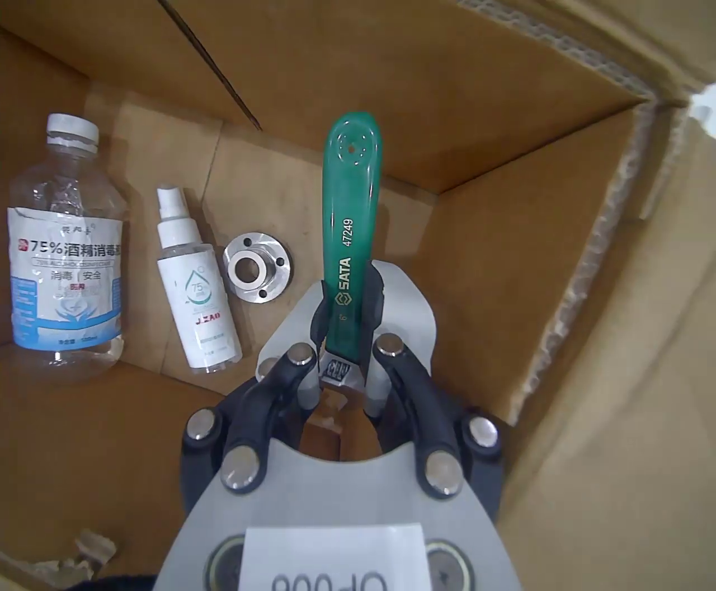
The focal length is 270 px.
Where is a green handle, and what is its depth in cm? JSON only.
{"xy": [351, 154], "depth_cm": 9.9}
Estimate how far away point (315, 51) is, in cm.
9.3
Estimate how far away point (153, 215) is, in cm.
21.2
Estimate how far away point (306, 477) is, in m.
0.058
